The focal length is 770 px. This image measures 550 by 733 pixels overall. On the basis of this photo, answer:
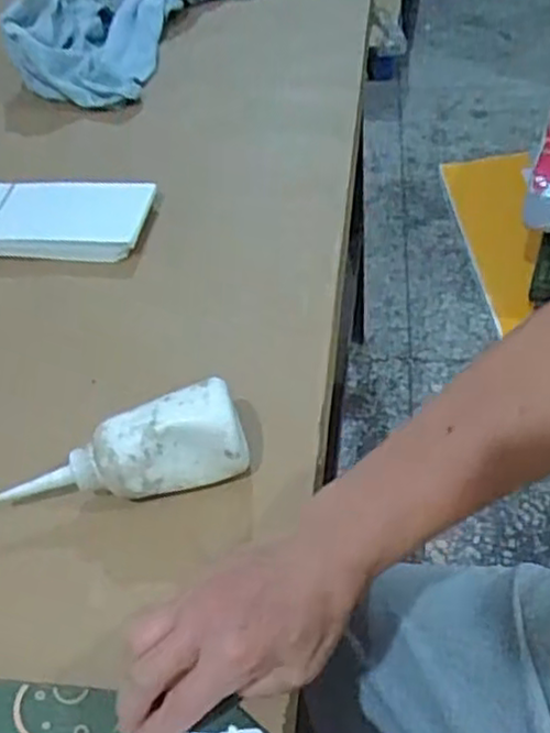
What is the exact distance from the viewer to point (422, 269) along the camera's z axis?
1.667 m

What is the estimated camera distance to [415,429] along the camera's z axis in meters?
0.398

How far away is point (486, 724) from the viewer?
1.537 feet

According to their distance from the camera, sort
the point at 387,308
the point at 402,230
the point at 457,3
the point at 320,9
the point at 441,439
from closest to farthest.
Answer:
the point at 441,439, the point at 320,9, the point at 387,308, the point at 402,230, the point at 457,3

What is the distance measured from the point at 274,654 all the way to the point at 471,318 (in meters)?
1.270

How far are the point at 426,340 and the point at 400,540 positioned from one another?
46.44 inches

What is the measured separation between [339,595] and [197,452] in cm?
14.5

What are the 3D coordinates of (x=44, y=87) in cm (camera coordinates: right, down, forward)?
(-24.5, -29.4, 86.0)

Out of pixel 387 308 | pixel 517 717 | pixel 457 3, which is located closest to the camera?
pixel 517 717

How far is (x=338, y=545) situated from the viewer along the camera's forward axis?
38.4 centimetres

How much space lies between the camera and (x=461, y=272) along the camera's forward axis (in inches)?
65.05

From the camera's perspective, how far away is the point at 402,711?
542mm

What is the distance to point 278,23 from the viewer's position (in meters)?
0.971

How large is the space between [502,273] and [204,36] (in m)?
0.877

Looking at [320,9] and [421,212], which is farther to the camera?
[421,212]

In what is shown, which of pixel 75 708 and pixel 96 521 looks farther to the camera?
pixel 96 521

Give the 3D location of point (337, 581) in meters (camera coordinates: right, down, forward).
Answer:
(0.031, 0.109, 0.379)

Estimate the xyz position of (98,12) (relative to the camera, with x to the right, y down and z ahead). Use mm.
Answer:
(-203, -404, 938)

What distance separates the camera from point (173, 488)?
49.6cm

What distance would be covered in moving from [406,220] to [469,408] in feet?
4.723

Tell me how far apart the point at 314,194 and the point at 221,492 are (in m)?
0.430

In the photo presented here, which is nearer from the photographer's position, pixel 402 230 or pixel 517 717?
pixel 517 717

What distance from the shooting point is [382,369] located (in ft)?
4.843
